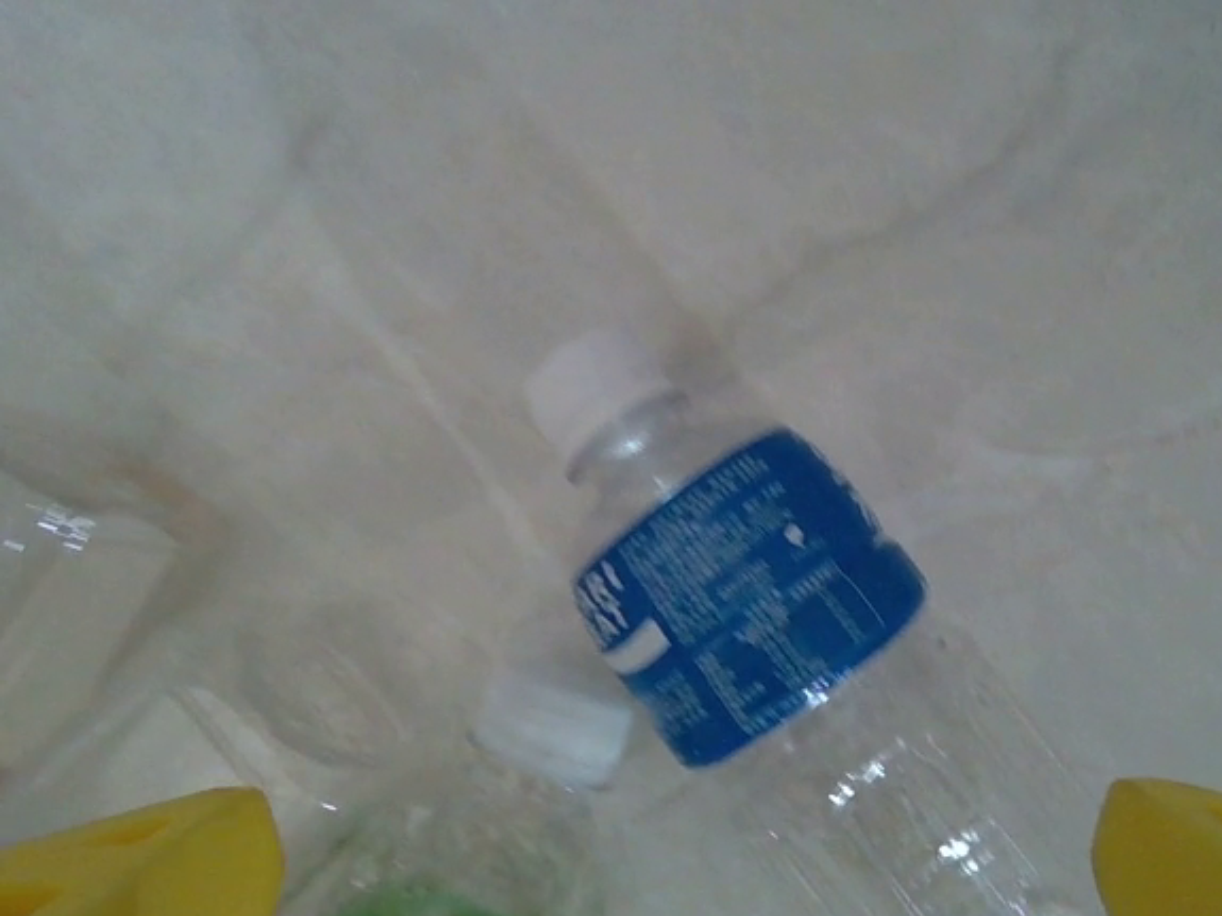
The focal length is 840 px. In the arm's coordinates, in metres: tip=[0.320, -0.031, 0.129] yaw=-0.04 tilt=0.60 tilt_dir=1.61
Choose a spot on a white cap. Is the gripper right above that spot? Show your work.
White cap: pixel (598, 377)
Where the gripper would land: (701, 748)
Gap right in the picture ≈ -0.022 m
Gap up in the picture ≈ 0.077 m
Picture right, in the arm's axes = (cos(yaw), sin(yaw)) = (cos(-0.04), sin(-0.04)) = (0.999, -0.040)
Picture up, in the arm's axes = (-sin(yaw), cos(yaw)) = (0.040, 0.999)
Move = gap right * picture right + gap up * picture up = -0.022 * (0.999, -0.040) + 0.077 * (0.040, 0.999) = (-0.019, 0.078) m
Goal = tip + move = (0.320, -0.031) + (-0.019, 0.078) = (0.301, 0.047) m
Length of the move = sqrt((-0.019)^2 + 0.078^2) = 0.080 m
Lined up (within 0.02 m)? 0.080 >= 0.02, so no
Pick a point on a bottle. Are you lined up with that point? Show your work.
Bottle: pixel (749, 600)
Where the gripper would land: (701, 748)
Gap right in the picture ≈ 0.009 m
Gap up in the picture ≈ 0.027 m
Picture right, in the arm's axes = (cos(yaw), sin(yaw)) = (cos(-0.04), sin(-0.04)) = (0.999, -0.040)
Picture up, in the arm's axes = (-sin(yaw), cos(yaw)) = (0.040, 0.999)
Move = gap right * picture right + gap up * picture up = 0.009 * (0.999, -0.040) + 0.027 * (0.040, 0.999) = (0.010, 0.027) m
Goal = tip + move = (0.320, -0.031) + (0.010, 0.027) = (0.330, -0.004) m
Length of the move = sqrt(0.010^2 + 0.027^2) = 0.029 m
Lined up (within 0.02 m)? 0.029 >= 0.02, so no
